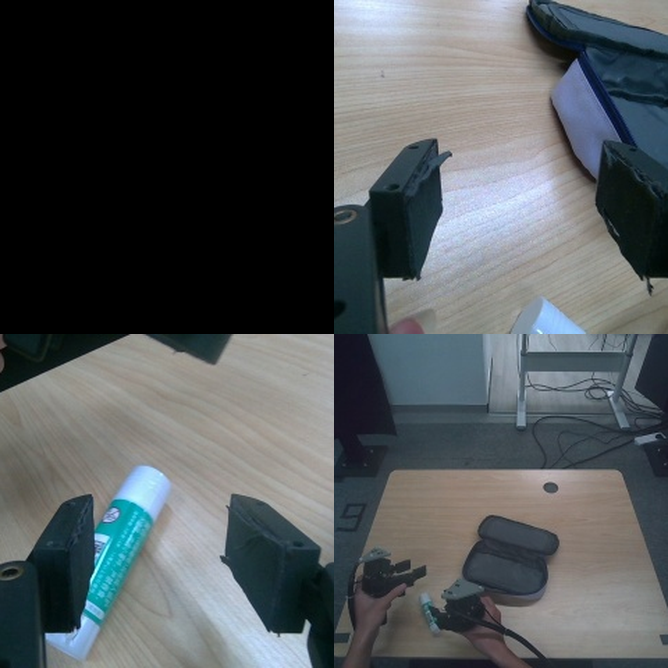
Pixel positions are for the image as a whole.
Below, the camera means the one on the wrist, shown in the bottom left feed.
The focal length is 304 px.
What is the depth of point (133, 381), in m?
0.267
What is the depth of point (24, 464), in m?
0.216
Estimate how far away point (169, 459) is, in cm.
20.0
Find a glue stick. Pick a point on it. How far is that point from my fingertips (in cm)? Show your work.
Where the fingertips would meet: pixel (159, 518), depth ≈ 11.2 cm
Glue stick: pixel (123, 557), depth ≈ 13.6 cm
Ahead = object depth − fingertip depth = 13.6 − 11.2 = 2.4 cm
Right of the fingertips ≈ -1.5 cm
Down from the fingertips ≈ 1.9 cm
Distance = √(ahead² + right² + down²) = √(2.4² + (-1.5)² + 1.9²) = 3.4 cm
